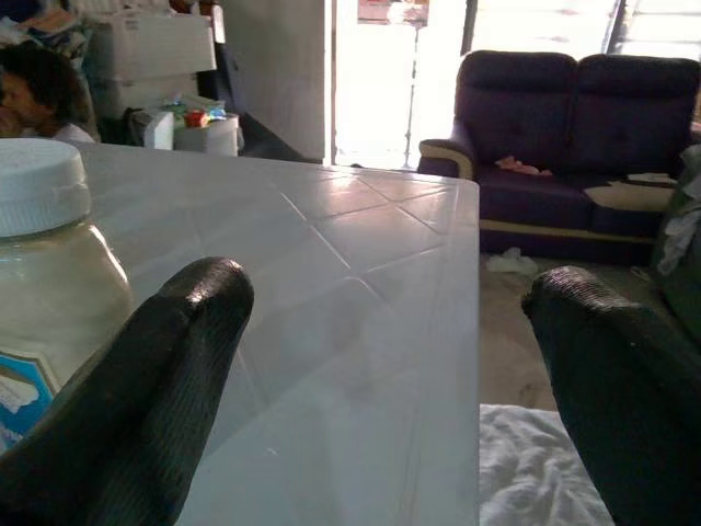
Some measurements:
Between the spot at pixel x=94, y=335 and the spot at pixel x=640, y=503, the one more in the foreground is the spot at pixel x=640, y=503.
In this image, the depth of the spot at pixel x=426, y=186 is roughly 58.1 cm.
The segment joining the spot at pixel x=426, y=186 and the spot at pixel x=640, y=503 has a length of 53.4 cm.
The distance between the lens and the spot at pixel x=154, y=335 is 6.6 cm.
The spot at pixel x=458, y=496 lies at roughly 18.7 cm from the camera.
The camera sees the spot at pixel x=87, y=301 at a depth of 14.1 cm.
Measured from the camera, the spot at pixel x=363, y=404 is 23.3 cm away.
